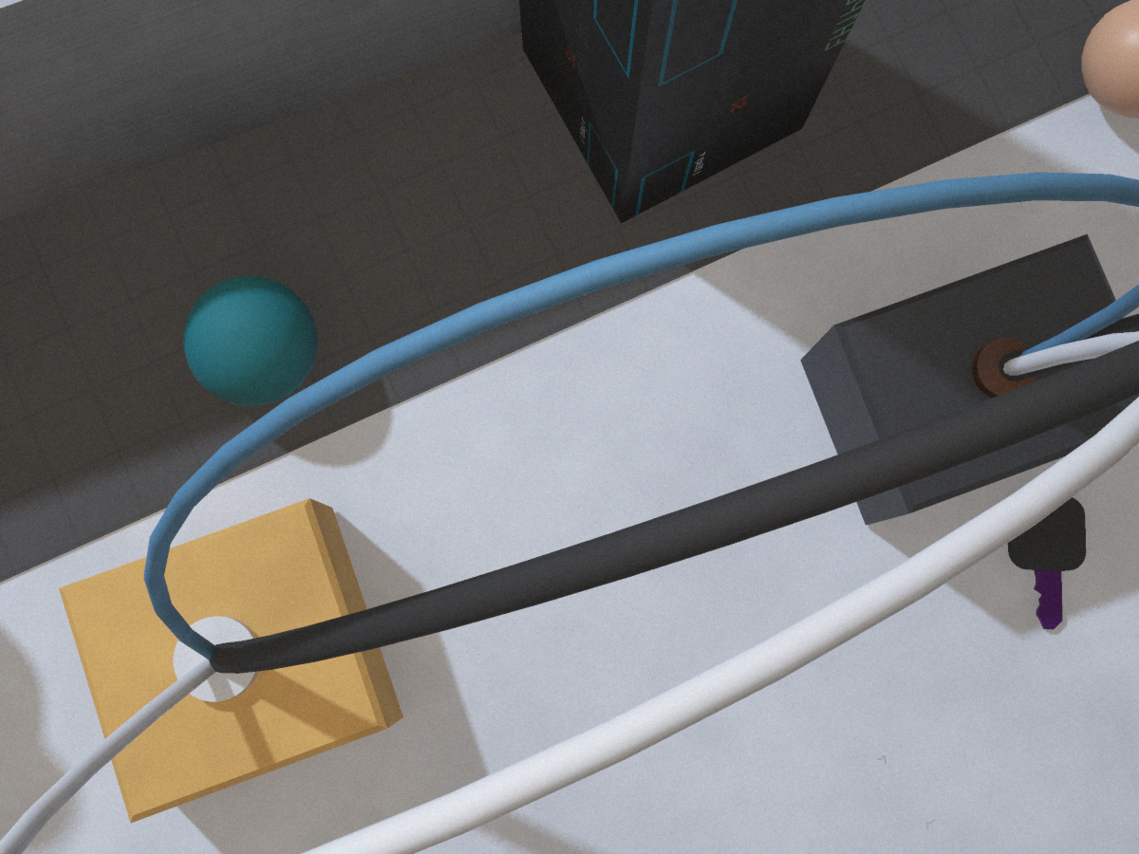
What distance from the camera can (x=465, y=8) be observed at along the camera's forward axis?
1.382ft

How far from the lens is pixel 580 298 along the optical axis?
441 mm

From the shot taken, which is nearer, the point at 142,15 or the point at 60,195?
the point at 142,15

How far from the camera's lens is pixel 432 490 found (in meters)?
0.433

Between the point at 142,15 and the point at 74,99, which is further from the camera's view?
the point at 74,99

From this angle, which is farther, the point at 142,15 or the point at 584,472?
the point at 584,472

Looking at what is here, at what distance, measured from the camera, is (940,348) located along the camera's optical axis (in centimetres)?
38.0

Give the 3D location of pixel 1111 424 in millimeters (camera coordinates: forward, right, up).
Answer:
(190, 81, 0)

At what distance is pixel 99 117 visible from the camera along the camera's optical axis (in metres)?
0.401

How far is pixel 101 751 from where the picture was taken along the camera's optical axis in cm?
31.5

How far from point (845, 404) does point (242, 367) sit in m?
0.190

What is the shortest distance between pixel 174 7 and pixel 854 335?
0.218 metres

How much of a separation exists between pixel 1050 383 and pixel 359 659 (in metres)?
0.235

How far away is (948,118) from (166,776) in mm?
340

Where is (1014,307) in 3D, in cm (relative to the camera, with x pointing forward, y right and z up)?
(38.1, 13.4, 3.6)

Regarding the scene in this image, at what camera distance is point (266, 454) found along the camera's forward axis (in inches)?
17.06

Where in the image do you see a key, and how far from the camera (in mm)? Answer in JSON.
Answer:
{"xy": [1052, 556], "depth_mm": 427}

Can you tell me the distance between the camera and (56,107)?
1.266ft
